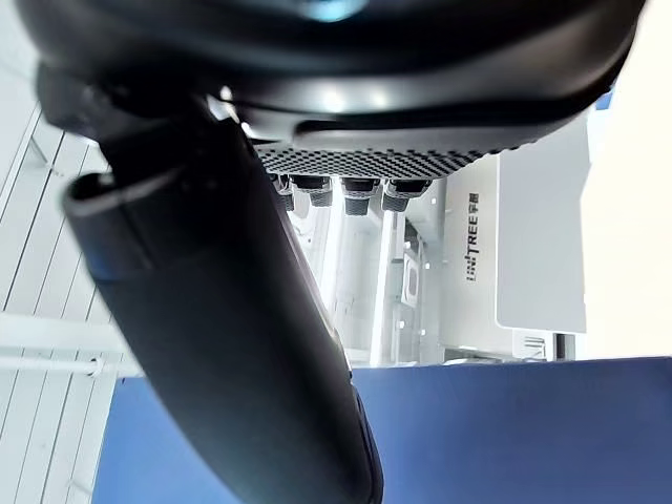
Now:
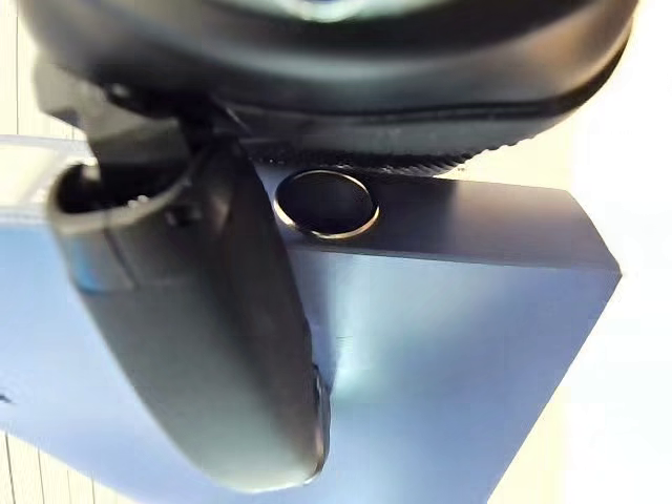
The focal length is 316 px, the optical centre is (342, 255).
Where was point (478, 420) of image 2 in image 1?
out of view
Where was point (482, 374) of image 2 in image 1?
out of view
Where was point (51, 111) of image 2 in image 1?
on the gripper
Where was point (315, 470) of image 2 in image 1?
out of view
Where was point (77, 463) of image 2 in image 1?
out of view
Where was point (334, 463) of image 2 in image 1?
out of view
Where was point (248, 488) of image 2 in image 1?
out of view
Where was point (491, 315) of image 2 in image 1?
out of view
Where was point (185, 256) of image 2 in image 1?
on the gripper
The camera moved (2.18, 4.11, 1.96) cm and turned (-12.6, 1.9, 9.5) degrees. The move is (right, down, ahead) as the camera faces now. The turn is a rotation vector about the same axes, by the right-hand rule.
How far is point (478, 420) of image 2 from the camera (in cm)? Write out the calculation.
Same point in image 1: out of view, so can't triangulate
Depth by eye ≈ 11.8 cm
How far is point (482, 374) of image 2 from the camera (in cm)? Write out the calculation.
Same point in image 1: out of view, so can't triangulate
Depth by eye ≈ 10.6 cm
